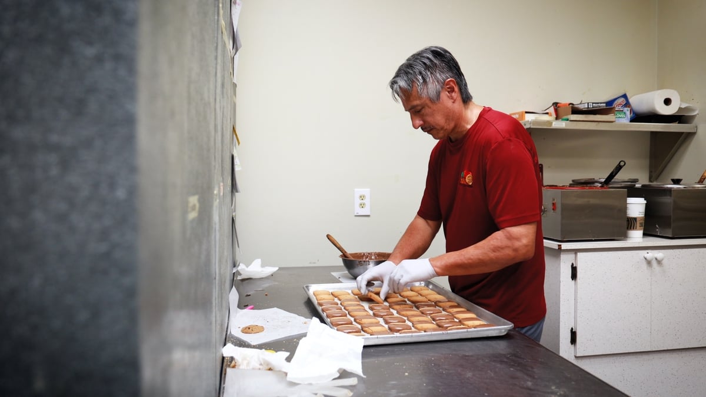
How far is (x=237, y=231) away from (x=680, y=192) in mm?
2471

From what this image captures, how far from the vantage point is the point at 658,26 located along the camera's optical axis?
10.4 ft

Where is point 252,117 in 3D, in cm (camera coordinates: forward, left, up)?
(263, 57, 46)

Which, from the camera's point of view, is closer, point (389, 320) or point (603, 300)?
point (389, 320)

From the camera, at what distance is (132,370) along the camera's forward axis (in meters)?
0.29

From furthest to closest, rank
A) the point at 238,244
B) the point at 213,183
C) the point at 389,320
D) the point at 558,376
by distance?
the point at 238,244
the point at 389,320
the point at 558,376
the point at 213,183

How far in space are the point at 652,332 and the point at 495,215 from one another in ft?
5.43

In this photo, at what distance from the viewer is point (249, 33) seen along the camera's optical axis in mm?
2611

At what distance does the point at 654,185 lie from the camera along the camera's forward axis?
8.91ft

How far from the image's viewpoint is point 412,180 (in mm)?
2844

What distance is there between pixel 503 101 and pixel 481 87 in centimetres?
17

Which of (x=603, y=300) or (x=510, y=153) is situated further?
(x=603, y=300)

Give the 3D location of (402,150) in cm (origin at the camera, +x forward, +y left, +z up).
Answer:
(283, -30, 29)

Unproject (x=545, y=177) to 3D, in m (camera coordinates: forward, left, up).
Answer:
(3.12, -1.29, 0.14)

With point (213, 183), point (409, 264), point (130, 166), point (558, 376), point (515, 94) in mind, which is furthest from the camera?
point (515, 94)

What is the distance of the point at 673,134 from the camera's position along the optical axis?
312 centimetres

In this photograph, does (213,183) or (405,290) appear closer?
(213,183)

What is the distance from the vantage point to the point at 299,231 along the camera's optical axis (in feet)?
8.88

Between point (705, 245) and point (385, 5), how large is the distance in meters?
2.27

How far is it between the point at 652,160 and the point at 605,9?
3.59 ft

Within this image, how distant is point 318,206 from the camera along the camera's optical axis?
2.73 metres

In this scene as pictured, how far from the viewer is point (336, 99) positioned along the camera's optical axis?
2746 millimetres

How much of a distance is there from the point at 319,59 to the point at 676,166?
2486 millimetres
